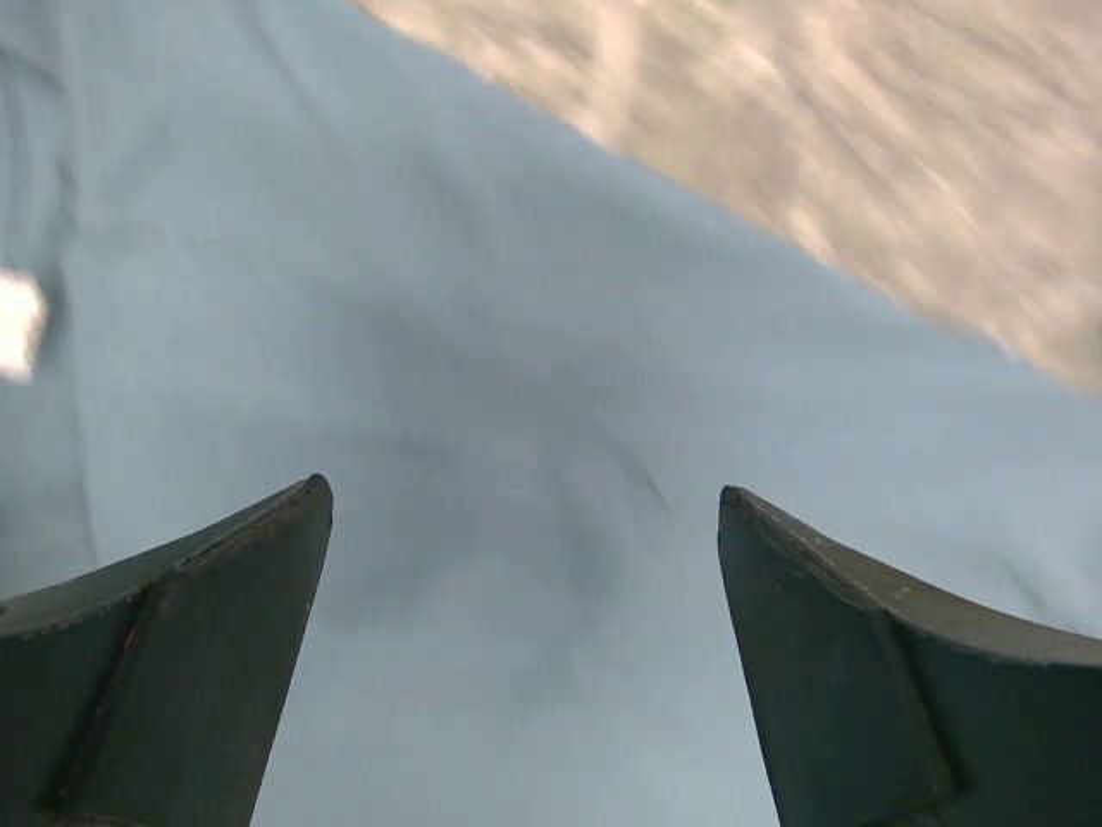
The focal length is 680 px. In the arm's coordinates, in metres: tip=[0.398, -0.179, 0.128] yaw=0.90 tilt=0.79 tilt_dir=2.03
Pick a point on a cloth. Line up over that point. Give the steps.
Cloth: pixel (315, 254)
Going straight down, the gripper lands at: (409, 410)
Offset right in the image ≈ -0.032 m
Offset up in the image ≈ 0.058 m
Image right, in the arm's axes = (cos(yaw), sin(yaw)) = (cos(0.90), sin(0.90)) = (0.622, 0.783)
Image up, in the arm's axes = (-sin(yaw), cos(yaw)) = (-0.783, 0.622)
Move = offset right × image right + offset up × image up = -0.032 × (0.622, 0.783) + 0.058 × (-0.783, 0.622) = (-0.065, 0.011) m
New position = tip + move = (0.398, -0.179) + (-0.065, 0.011) = (0.333, -0.168) m
Length of the move = √((-0.065)² + 0.011²) = 0.066 m
Already lined up (within 0.02 m)? 0.066 ≥ 0.02, so no
